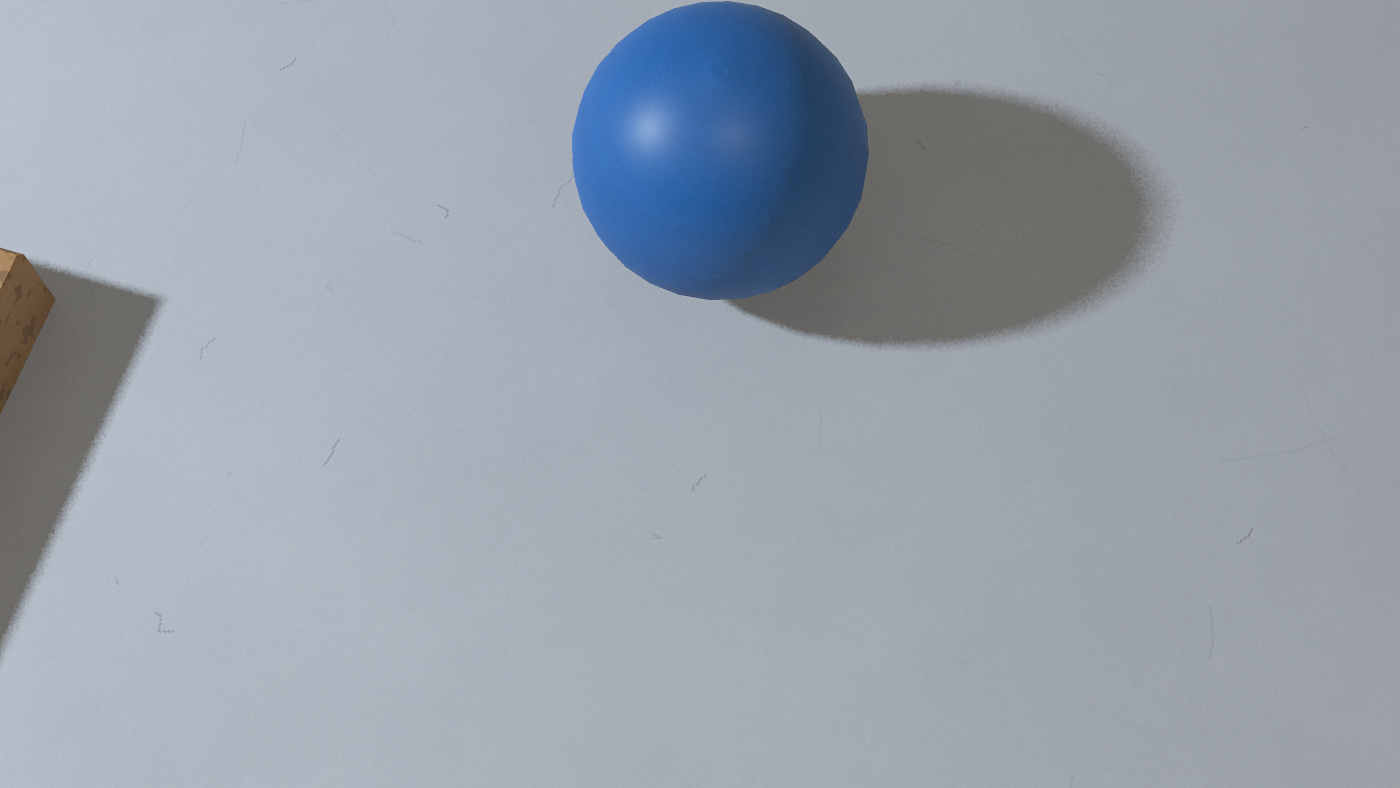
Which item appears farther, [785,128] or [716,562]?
[716,562]

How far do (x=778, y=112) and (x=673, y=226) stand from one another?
28 millimetres

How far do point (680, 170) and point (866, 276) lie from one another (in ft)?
0.205

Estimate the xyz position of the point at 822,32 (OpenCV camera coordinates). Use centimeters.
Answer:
(2.6, -7.7, 42.2)

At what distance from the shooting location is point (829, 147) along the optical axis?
358 mm

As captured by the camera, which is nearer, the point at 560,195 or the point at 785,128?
the point at 785,128

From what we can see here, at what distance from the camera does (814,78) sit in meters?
0.358

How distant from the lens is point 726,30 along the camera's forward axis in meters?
0.358

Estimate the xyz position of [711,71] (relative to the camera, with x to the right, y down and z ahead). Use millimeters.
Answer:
(2, -58, 352)

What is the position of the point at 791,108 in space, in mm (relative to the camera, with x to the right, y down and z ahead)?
(16, -51, 353)

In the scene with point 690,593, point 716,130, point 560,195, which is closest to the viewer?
point 716,130

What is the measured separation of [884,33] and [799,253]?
0.261ft

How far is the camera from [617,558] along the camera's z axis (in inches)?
14.82

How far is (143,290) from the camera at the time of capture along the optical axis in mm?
400

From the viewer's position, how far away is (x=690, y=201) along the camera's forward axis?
1.159 feet

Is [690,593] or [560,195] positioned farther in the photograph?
[560,195]

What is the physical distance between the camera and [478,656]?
14.53 inches

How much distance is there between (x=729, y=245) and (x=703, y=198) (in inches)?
0.42

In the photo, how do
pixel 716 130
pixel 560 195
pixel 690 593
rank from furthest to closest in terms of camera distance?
1. pixel 560 195
2. pixel 690 593
3. pixel 716 130

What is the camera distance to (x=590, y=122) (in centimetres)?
36.4

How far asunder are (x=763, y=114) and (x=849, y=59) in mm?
75

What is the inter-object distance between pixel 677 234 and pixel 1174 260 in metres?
0.109

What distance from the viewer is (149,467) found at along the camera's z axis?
384mm
